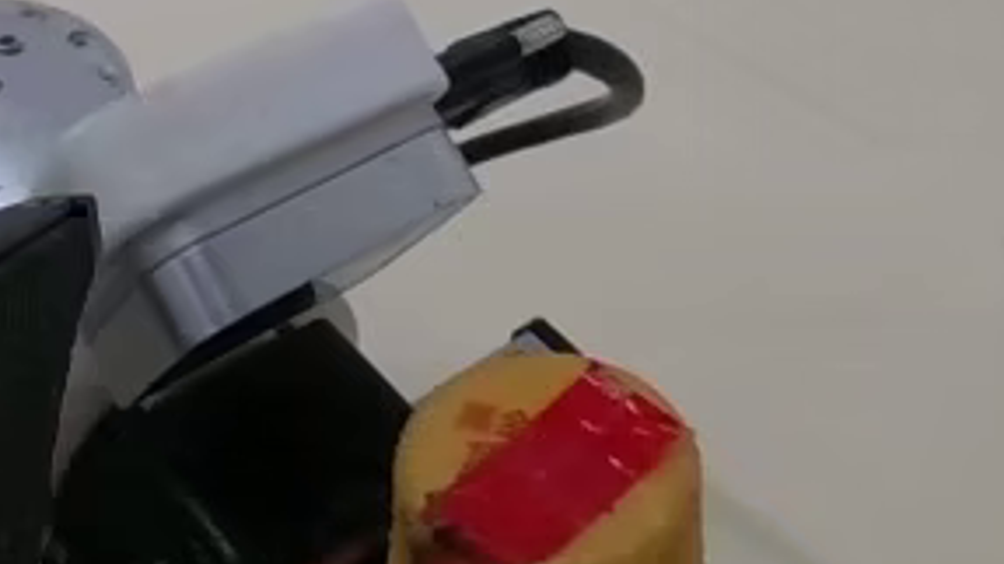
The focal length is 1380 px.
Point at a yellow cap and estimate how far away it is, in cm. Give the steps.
Location: (547, 551)
Edges: (393, 535), (701, 535)
Apparent size = 701 - 393 = 308 px
Actual size ≈ 2.9 cm
Depth = focal length · actual size / apparent size = 1380 · 2.9 / 308 = 13.0 cm
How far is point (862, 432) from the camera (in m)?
0.327
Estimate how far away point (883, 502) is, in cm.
31.1
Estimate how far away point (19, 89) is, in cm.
22.3
